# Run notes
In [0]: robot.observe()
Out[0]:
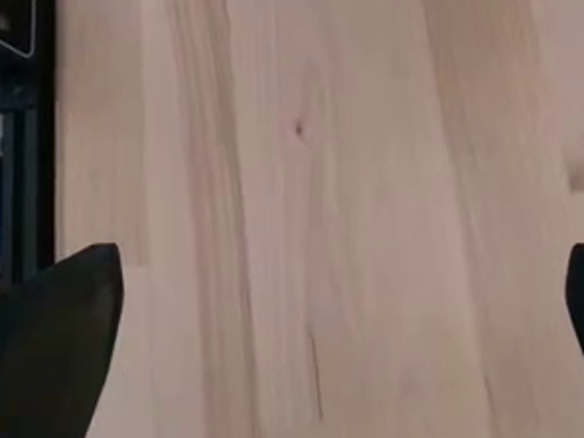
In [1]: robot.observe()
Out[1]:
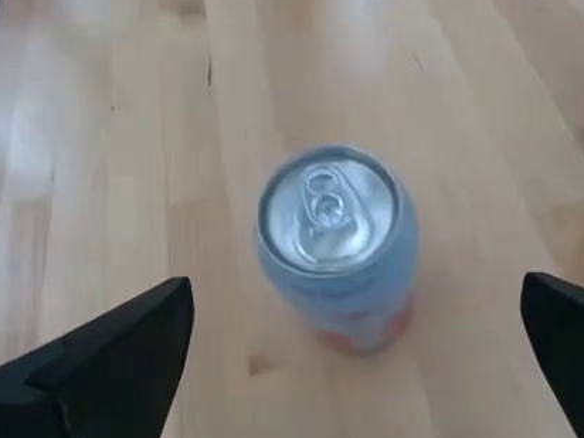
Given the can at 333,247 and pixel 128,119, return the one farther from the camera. pixel 128,119
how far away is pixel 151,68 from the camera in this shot approx. 413 mm
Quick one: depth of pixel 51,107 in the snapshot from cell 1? approx. 419 mm
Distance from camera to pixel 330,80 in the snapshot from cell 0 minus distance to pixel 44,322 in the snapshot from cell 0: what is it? approx. 217 mm
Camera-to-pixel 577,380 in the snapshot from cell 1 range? approx. 84 mm
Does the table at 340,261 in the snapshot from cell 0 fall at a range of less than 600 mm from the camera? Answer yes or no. yes
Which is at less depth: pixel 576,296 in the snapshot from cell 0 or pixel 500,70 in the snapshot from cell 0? pixel 576,296 in the snapshot from cell 0
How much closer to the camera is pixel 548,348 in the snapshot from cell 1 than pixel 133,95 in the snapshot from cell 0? 224 mm
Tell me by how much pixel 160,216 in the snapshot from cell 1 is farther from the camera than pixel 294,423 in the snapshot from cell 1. approx. 85 mm
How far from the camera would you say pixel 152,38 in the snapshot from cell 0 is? approx. 320 mm
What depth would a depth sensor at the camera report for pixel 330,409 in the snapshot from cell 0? approx. 274 mm
